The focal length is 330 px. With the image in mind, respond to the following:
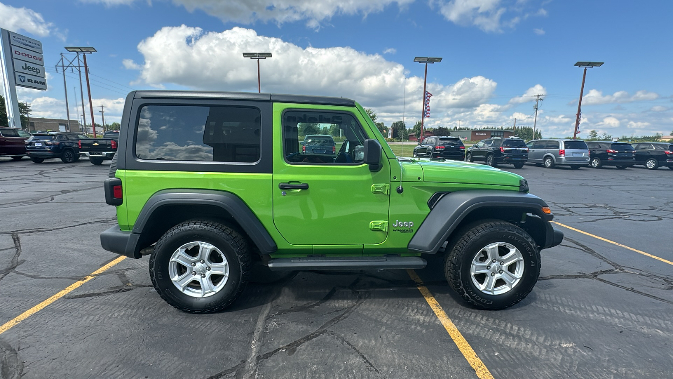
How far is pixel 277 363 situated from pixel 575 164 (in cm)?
2121

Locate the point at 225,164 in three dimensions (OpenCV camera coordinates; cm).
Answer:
(-100, -23, 296)

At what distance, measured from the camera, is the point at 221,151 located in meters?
3.00

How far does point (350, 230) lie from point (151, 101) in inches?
86.3

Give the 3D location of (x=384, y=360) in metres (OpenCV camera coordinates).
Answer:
(0.36, 1.28, 2.45)

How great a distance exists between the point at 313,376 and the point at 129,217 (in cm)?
216

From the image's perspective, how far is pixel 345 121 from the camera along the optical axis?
3158 millimetres

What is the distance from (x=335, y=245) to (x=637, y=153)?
83.4ft

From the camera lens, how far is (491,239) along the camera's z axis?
309 centimetres

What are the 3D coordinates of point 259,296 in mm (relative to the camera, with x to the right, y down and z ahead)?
(-800, 1111, 3406)

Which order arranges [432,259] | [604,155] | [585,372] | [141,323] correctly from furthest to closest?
[604,155], [432,259], [141,323], [585,372]

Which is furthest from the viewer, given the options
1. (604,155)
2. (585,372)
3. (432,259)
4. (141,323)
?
(604,155)

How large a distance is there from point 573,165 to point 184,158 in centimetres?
2167

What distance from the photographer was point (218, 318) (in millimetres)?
3002

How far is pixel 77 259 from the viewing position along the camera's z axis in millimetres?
4336

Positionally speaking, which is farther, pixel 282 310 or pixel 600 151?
pixel 600 151

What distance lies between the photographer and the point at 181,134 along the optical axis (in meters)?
3.00

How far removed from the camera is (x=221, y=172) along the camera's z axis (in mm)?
2949

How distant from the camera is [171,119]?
3018mm

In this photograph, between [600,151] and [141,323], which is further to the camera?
[600,151]

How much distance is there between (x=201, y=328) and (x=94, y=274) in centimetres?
201

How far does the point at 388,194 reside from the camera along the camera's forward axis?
3.10 meters
